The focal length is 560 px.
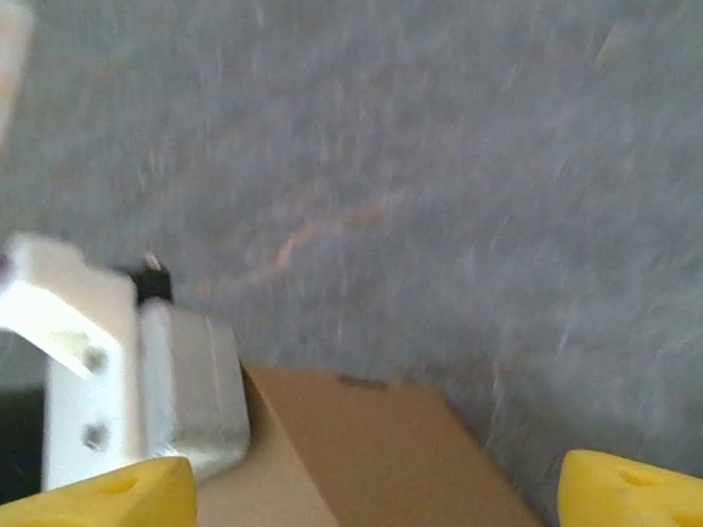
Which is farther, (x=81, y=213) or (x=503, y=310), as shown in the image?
(x=81, y=213)

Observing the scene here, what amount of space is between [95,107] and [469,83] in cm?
38.3

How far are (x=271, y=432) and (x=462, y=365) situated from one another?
14.8 cm

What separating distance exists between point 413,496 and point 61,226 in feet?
1.539

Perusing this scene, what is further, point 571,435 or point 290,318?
point 290,318

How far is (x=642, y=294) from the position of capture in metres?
0.235

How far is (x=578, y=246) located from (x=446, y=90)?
4.70 inches

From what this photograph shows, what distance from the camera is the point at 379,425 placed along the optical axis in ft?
0.629

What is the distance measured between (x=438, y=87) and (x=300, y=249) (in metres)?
0.128

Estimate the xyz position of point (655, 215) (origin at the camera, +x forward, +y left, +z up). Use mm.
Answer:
(238, -134, 21)

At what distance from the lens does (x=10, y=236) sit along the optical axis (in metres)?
0.578

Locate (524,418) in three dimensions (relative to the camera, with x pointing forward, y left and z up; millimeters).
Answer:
(253, -80, -72)

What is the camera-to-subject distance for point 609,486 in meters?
0.075

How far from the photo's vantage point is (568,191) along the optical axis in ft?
0.861

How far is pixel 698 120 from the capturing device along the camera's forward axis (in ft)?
0.775

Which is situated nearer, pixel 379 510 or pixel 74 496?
pixel 74 496

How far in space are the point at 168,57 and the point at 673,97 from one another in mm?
395

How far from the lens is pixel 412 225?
1.010 feet

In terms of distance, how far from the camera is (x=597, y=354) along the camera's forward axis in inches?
9.46

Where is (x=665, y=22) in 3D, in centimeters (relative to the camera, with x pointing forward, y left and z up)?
(25.2, -14.6, 11.3)

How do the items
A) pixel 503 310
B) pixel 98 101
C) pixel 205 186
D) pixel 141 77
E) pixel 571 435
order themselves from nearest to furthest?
pixel 571 435, pixel 503 310, pixel 205 186, pixel 141 77, pixel 98 101

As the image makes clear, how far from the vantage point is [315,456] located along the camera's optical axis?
0.484 ft

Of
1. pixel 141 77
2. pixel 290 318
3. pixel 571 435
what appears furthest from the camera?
pixel 141 77
